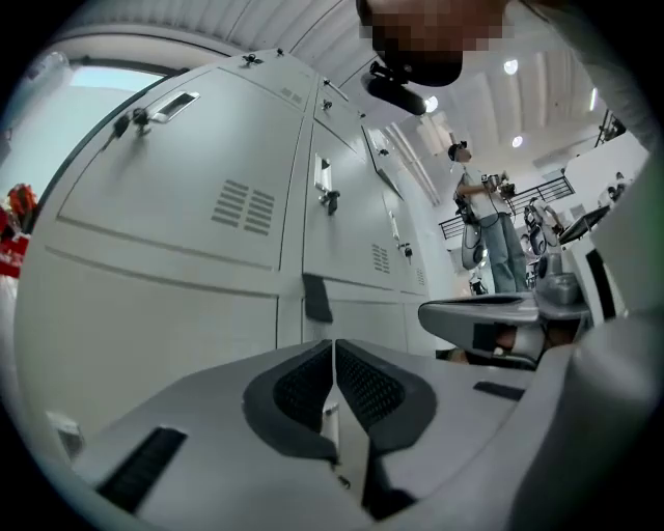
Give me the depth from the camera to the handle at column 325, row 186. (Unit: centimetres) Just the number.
27.0
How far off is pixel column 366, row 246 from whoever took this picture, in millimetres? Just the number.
316
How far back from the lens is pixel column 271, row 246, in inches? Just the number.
6.7
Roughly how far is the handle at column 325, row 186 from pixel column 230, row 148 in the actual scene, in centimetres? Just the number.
16.5
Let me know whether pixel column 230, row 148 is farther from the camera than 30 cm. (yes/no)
no
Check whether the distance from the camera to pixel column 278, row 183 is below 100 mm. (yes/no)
no
